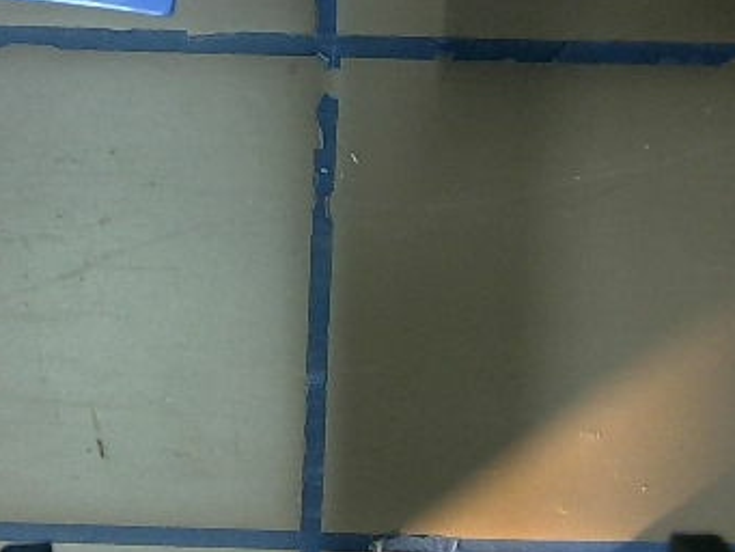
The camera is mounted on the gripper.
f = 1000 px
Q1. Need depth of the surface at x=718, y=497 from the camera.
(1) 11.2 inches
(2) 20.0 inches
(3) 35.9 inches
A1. (2) 20.0 inches

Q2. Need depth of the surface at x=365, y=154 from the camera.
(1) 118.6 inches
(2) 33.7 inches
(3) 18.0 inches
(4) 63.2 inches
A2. (3) 18.0 inches

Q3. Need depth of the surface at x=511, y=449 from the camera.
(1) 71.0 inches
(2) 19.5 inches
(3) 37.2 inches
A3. (2) 19.5 inches

